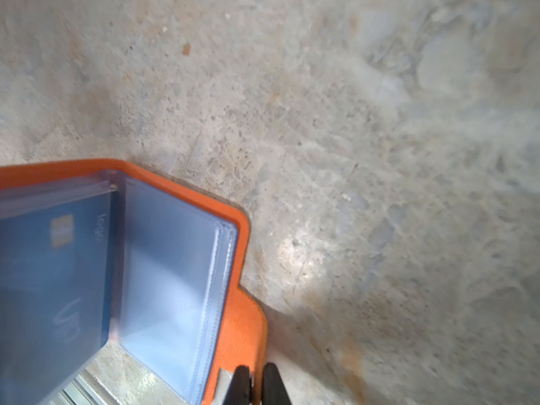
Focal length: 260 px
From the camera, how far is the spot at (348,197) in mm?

83 mm

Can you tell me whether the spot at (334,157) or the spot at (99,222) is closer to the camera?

The spot at (334,157)

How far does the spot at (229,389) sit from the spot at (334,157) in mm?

73 mm

